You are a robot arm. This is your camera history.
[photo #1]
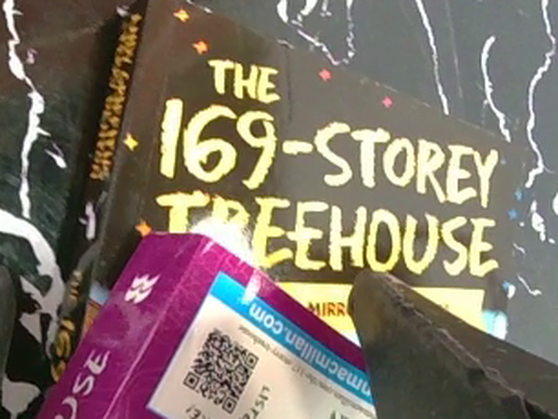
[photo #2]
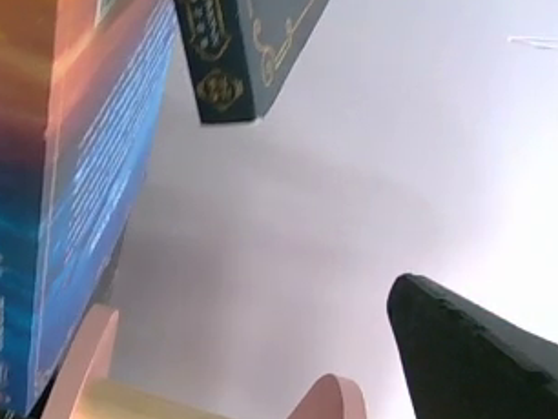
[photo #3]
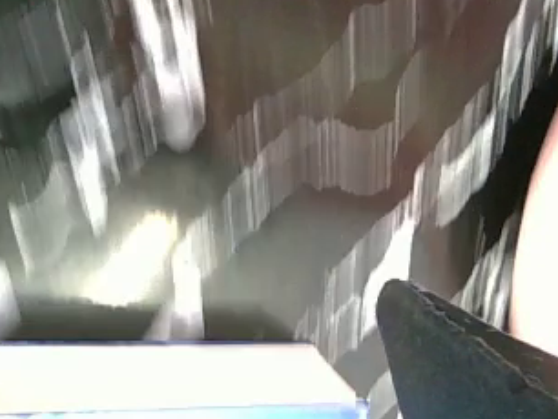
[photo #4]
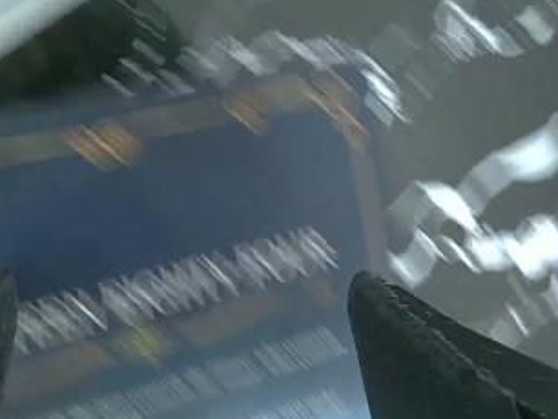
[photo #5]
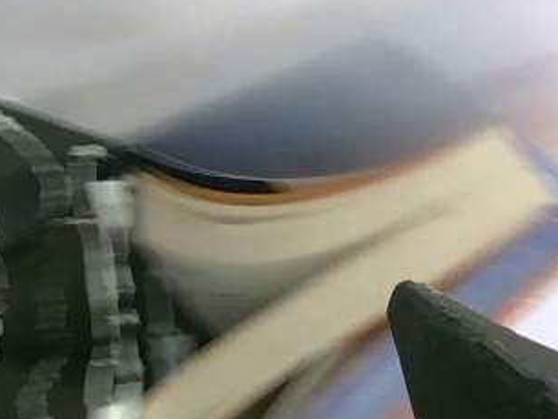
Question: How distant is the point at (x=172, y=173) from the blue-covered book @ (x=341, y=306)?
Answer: About 118 mm.

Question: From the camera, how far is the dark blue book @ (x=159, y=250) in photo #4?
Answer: About 163 mm.

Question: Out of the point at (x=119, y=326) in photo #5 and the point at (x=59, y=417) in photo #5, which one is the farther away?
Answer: The point at (x=119, y=326) in photo #5.

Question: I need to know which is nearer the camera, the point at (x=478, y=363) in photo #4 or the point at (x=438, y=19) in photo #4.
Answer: The point at (x=478, y=363) in photo #4.

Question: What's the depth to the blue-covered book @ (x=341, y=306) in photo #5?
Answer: About 193 mm.

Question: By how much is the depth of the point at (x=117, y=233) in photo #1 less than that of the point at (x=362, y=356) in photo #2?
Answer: 564 mm.

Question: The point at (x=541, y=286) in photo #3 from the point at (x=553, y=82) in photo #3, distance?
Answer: About 65 mm.

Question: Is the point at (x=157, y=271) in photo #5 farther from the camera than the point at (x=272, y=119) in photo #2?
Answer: No.

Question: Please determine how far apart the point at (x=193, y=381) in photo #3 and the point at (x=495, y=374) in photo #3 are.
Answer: About 96 mm.

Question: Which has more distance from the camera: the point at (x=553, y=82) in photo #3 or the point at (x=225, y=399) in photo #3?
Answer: The point at (x=553, y=82) in photo #3.

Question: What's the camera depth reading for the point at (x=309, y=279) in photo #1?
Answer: About 176 mm.

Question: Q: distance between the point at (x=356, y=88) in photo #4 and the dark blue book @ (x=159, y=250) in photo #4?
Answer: About 77 mm.

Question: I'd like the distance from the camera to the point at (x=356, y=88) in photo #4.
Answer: About 203 mm.

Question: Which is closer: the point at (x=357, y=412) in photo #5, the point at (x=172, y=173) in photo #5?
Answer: The point at (x=357, y=412) in photo #5.

